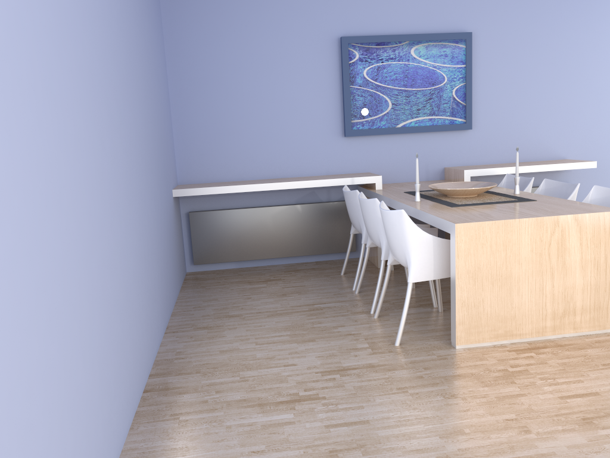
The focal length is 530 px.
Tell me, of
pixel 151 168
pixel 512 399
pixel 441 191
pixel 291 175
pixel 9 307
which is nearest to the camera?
pixel 9 307

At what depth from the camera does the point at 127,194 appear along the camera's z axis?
267 cm

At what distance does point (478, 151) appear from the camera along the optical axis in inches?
206

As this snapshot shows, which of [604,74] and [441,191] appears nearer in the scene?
[441,191]

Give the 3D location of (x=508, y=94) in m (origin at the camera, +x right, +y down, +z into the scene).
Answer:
(2.00, -1.32, 5.19)

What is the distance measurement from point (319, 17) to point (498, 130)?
81.1 inches

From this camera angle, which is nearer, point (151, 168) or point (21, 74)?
point (21, 74)

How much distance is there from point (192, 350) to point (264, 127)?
245 cm

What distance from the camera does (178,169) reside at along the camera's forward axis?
490cm

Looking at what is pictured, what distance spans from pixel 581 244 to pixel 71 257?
2.64 m

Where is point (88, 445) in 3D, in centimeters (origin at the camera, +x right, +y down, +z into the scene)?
(-72, 72, 176)

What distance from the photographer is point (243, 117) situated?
490cm

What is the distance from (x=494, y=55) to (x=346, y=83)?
4.90 ft

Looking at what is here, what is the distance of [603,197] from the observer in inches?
139

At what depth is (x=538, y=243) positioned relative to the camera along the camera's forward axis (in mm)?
2941

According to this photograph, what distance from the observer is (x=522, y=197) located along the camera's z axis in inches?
147

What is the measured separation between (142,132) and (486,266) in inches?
86.2

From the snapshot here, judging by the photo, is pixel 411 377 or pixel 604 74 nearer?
pixel 411 377

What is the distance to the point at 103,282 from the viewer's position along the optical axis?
2100 millimetres

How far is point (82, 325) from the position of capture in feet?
5.89

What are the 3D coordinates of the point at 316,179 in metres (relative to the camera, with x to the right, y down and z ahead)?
(0.10, -0.43, 4.65)

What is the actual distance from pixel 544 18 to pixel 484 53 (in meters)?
0.68

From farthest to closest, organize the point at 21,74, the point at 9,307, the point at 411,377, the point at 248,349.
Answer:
the point at 248,349 > the point at 411,377 > the point at 21,74 > the point at 9,307
